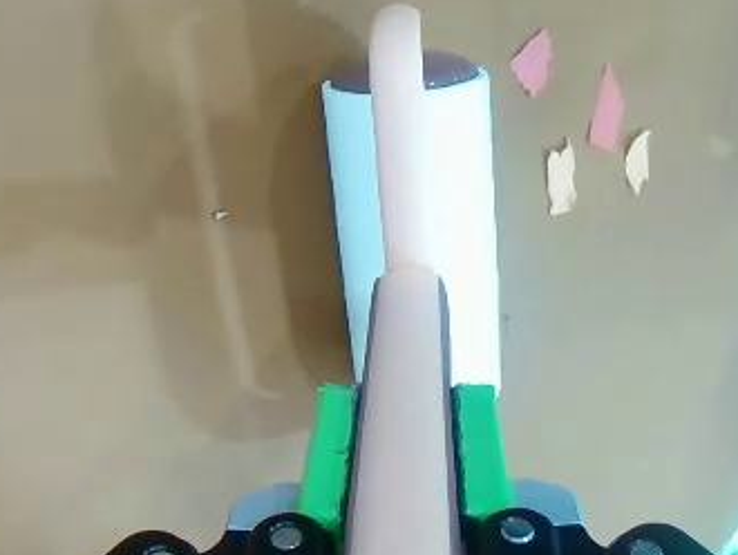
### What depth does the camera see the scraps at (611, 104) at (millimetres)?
about 332 mm

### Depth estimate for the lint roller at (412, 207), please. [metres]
about 0.160 m

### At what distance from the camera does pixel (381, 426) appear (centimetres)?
about 12.6 cm

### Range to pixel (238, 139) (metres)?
about 0.209 m

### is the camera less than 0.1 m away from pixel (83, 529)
nope

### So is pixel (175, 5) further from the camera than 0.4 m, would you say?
nope

